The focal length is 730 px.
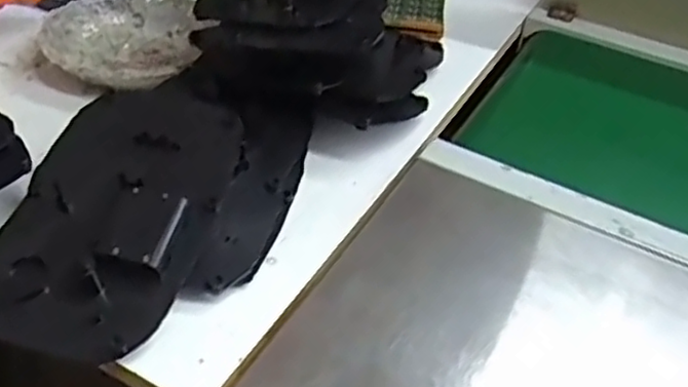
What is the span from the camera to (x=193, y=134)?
0.56m

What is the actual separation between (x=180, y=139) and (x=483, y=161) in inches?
10.82

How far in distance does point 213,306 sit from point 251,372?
0.07 metres

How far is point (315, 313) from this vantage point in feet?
1.65

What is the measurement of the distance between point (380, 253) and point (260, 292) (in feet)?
0.32

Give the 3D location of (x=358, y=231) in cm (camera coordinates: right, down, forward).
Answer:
(1.1, 2.9, 56.4)

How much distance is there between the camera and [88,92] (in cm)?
69.9

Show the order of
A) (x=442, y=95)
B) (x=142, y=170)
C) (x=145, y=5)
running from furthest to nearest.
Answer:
(x=145, y=5) > (x=442, y=95) > (x=142, y=170)

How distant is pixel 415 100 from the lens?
711 millimetres

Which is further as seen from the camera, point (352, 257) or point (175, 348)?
point (352, 257)

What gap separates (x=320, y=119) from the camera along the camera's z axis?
627 mm

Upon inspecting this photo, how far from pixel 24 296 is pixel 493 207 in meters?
0.38

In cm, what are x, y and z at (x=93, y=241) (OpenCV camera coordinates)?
(-16.9, 3.3, 48.6)

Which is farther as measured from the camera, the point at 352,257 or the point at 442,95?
the point at 442,95

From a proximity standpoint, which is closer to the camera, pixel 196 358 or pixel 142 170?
pixel 196 358

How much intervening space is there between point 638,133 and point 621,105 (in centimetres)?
3.4

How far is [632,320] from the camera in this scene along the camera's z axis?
570 mm

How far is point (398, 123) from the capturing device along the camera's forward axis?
2.223 ft

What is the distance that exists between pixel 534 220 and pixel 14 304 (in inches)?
16.01

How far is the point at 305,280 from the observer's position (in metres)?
0.53

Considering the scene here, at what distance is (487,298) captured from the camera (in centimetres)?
55.0

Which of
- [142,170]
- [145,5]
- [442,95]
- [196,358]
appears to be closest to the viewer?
[196,358]

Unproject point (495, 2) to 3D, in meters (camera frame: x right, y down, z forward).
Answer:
(0.197, -0.250, 0.972)
